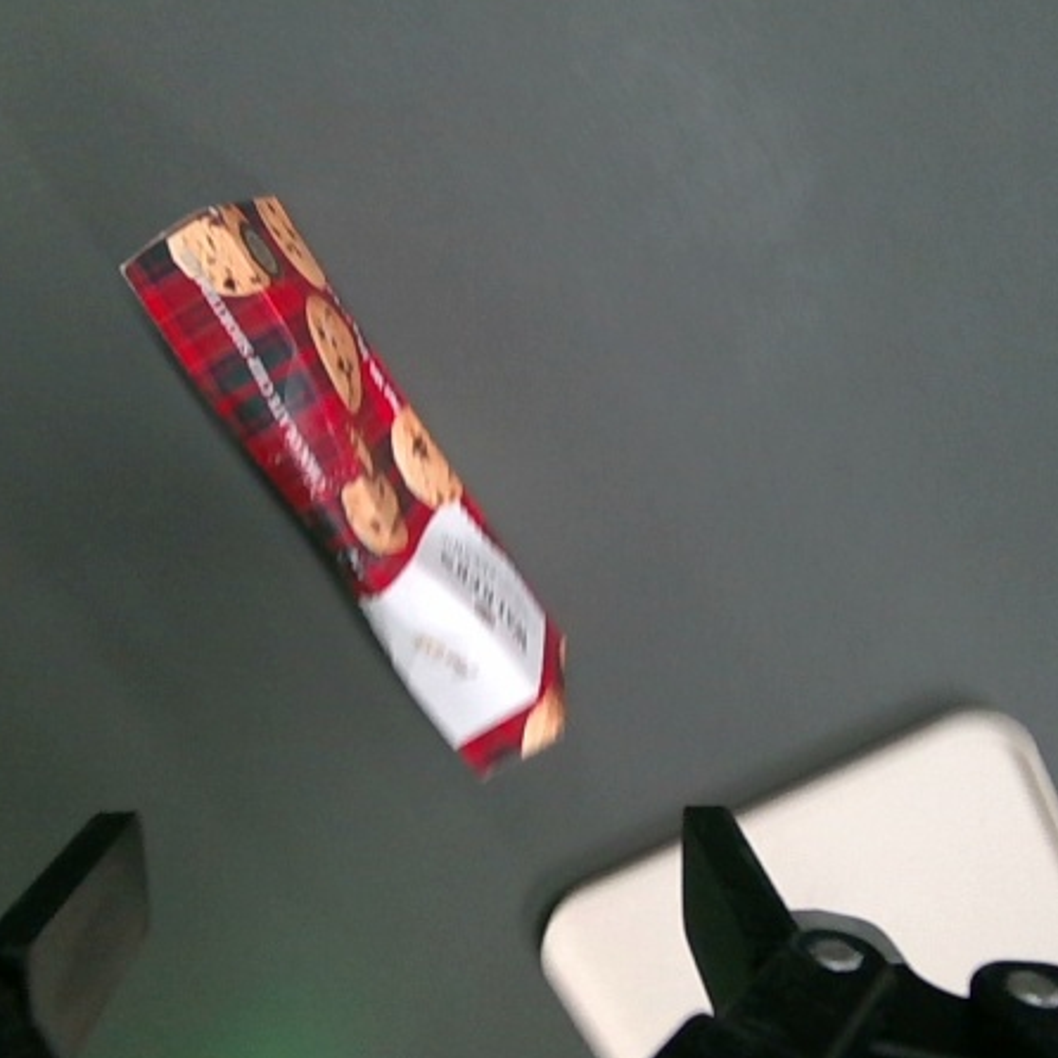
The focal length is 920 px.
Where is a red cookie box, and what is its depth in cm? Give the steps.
Location: (342, 473)
Edges: (186, 218), (537, 754)
Apparent span = sqrt((537 - 186)**2 + (754 - 218)**2) = 641 px
Physical span ~ 24.2 cm
Distance = focal length * physical span / apparent span = 920 * 24.2 / 641 = 34.7 cm
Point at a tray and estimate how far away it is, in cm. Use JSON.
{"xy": [883, 871], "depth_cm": 48.1}
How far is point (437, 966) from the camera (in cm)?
49.7
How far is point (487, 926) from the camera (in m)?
0.49
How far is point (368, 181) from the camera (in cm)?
38.8
